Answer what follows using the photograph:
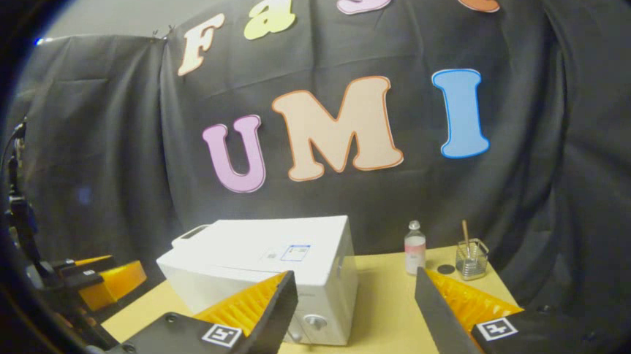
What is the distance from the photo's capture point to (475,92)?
50.4cm

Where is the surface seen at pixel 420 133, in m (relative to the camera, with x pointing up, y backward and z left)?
(0.139, -0.598, -0.290)

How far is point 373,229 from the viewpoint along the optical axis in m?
0.720

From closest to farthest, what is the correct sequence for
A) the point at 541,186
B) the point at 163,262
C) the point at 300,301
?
the point at 300,301
the point at 163,262
the point at 541,186

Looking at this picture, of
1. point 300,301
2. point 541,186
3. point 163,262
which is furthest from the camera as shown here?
point 541,186

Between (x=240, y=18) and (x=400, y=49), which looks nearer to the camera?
(x=400, y=49)

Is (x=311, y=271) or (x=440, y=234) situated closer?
(x=311, y=271)

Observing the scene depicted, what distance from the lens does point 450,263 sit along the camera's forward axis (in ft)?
1.879

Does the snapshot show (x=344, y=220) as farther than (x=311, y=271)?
Yes

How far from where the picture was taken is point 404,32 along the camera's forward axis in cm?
52.5

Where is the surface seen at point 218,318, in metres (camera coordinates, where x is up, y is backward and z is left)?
(-0.074, -0.083, 0.049)

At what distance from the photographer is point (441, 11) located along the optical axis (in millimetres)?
459

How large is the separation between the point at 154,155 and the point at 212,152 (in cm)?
38.5

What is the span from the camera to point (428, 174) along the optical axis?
2.040 feet

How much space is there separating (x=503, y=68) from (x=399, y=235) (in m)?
0.700

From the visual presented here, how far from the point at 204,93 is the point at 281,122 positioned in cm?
40.1

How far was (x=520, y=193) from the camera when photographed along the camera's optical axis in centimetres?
53.2

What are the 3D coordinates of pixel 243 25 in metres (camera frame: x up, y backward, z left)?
(0.657, -0.686, 0.309)

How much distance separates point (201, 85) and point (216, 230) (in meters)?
0.648

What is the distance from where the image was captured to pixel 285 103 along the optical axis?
2.280 feet

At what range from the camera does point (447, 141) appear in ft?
1.892

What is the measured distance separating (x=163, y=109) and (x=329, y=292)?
1127 mm

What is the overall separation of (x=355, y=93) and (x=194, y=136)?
0.679 m
